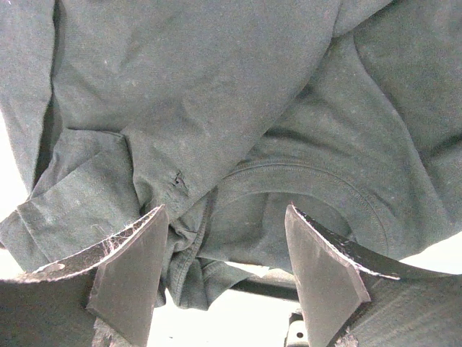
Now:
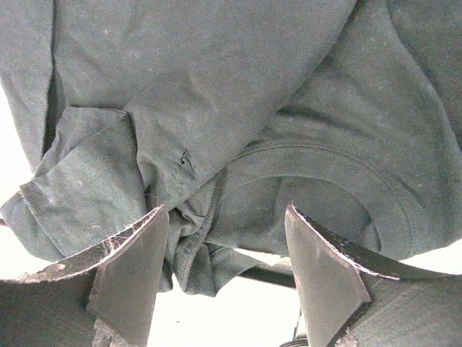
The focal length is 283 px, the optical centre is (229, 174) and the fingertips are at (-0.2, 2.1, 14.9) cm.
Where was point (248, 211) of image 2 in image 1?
[238, 226]
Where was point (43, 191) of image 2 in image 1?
[40, 211]
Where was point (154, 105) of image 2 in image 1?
[150, 130]
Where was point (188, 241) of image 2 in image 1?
[181, 256]
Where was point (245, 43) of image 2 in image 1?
[234, 74]
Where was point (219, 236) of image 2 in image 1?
[211, 250]
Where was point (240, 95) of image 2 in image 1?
[230, 121]
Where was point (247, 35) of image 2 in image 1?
[236, 67]
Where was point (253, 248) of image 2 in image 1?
[243, 261]
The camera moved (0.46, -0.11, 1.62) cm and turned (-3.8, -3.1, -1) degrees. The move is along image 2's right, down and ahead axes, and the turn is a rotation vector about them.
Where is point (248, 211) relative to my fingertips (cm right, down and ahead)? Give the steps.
Match in image 1: (238, 226)
Lens distortion: small
With the camera's turn undone = (238, 226) rotated by (3.8, 3.1, 1) degrees = (252, 207)
Shift in x = 252 - 248 = 4 px, too small to triangulate
Depth ≈ 22.6 cm
Right of the camera = (x - centre x) · depth / focal length = (248 - 229) · 22.6 / 283 = 1.5 cm
Down from the camera = (y - centre y) · depth / focal length = (211 - 174) · 22.6 / 283 = 3.0 cm
From the fingertips = (right, down, depth) - fingertips = (1.5, 3.0, 22.6) - (-0.2, 2.1, 14.9) = (1.7, 0.9, 7.7) cm
Between the fingers? no
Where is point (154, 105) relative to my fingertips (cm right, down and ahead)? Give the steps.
Match in image 1: (150, 130)
Lens distortion: small
With the camera's turn undone = (150, 130) rotated by (3.8, 3.1, 1) degrees = (166, 110)
Shift in x = 166 - 154 = 12 px
Pixels from centre = 166 - 229 = -63 px
Depth = (focal length · move right - pixels from centre · move ahead) / shift = (283 · 0.46 - (-63) · 1.62) / 12 = (130.18 - (-102.06)) / 12 = 232.24 / 12 = 19.4 cm
Right of the camera = (x - centre x) · depth / focal length = (154 - 229) · 19.4 / 283 = -5.1 cm
Down from the camera = (y - centre y) · depth / focal length = (105 - 174) · 19.4 / 283 = -4.7 cm
From the fingertips = (right, down, depth) - fingertips = (-5.1, -4.7, 19.4) - (-0.2, 2.1, 14.9) = (-4.9, -6.8, 4.5) cm
Between the fingers? no
